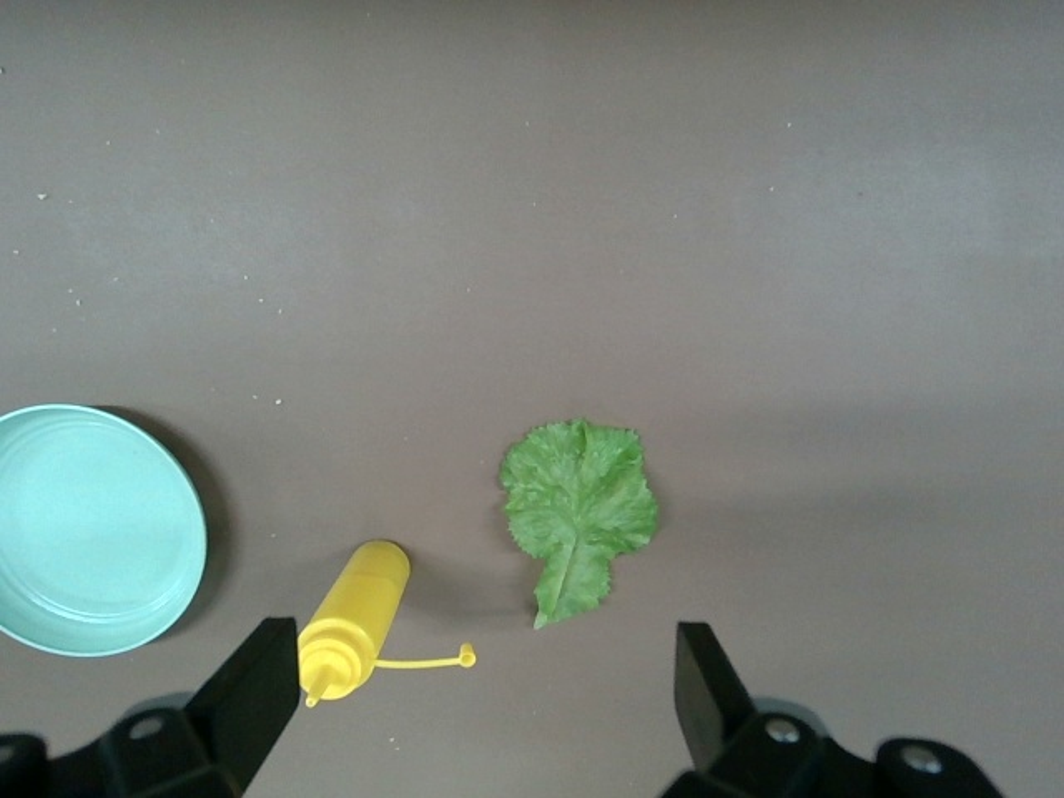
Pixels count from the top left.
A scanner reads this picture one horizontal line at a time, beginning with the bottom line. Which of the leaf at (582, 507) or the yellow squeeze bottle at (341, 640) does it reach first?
the yellow squeeze bottle

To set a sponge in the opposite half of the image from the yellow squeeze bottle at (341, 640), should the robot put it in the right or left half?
right

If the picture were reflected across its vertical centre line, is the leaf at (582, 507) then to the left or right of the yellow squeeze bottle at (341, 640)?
left

